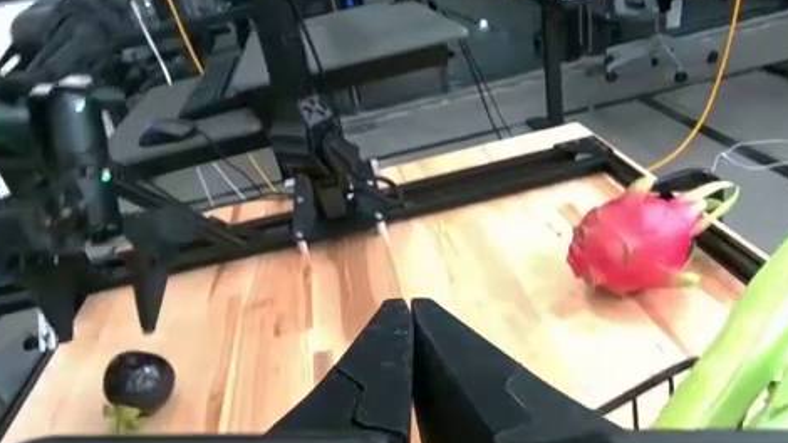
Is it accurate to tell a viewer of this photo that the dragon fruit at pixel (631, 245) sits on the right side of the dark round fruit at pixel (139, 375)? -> yes
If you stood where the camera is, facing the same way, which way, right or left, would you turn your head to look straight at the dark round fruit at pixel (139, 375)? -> left
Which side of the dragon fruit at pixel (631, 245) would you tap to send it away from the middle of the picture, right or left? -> left
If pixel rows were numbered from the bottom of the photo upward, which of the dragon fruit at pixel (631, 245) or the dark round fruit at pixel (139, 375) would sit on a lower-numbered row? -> the dark round fruit
